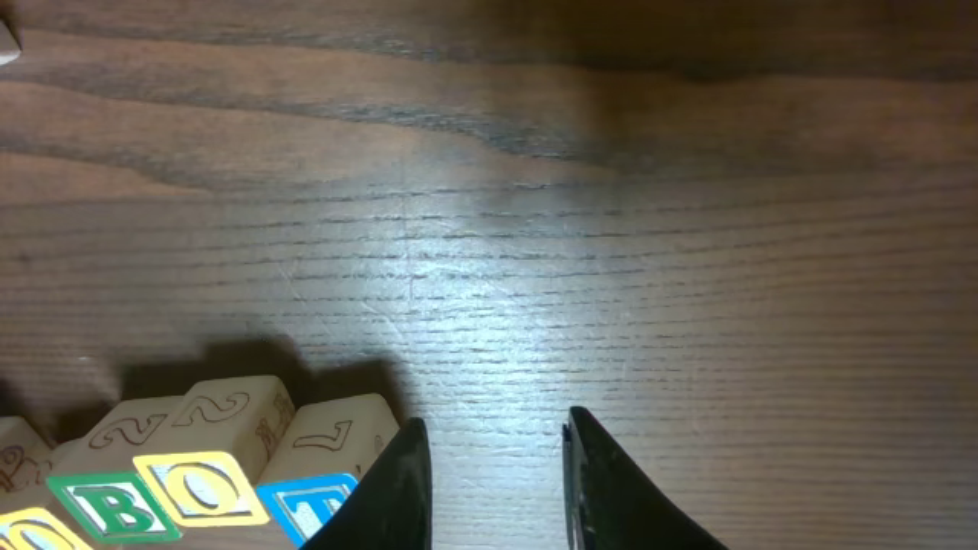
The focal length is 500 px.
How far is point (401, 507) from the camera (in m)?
0.068
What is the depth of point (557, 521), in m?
0.175
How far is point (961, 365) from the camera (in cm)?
13.3
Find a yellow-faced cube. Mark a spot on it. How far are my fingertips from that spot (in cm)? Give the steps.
Where the fingertips would meet: at (483, 455), depth ≈ 9.5 cm
Yellow-faced cube: at (202, 460), depth ≈ 12.9 cm
Ahead = object depth - fingertip depth = 12.9 - 9.5 = 3.4 cm
Right of the fingertips ≈ -7.4 cm
Down from the fingertips ≈ 1.4 cm
Total distance = sqrt(ahead^2 + right^2 + down^2) = sqrt(3.4^2 + (-7.4)^2 + 1.4^2) = 8.3 cm
